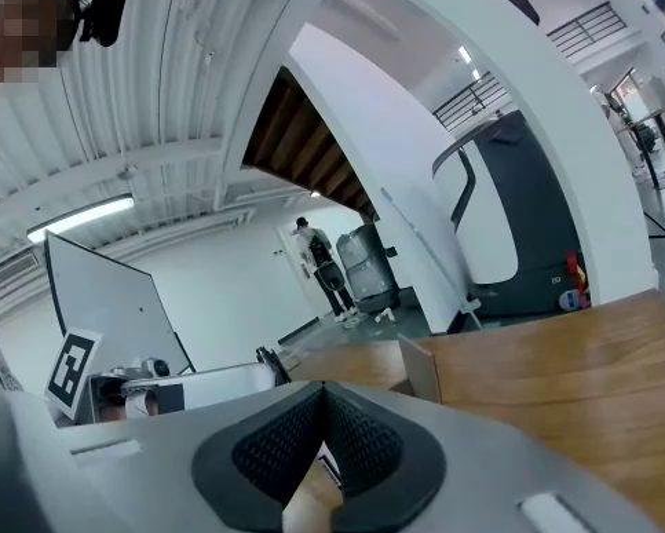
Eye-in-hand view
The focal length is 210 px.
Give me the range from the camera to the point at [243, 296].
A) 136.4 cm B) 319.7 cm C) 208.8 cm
B
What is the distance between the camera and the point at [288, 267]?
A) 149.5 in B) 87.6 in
A
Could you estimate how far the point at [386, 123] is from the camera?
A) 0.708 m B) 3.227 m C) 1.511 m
C
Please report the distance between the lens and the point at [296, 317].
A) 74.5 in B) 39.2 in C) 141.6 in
C
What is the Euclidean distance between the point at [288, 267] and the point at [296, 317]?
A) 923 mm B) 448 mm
A
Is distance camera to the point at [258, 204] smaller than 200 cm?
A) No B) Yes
A
